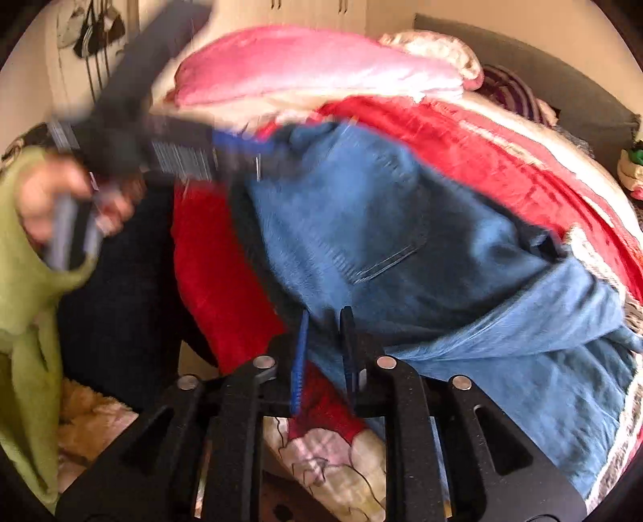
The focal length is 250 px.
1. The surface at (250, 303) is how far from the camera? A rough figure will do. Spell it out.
seventeen centimetres
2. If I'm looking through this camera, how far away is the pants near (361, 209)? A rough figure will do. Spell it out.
eighteen centimetres
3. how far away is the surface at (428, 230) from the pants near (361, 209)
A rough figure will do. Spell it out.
five centimetres
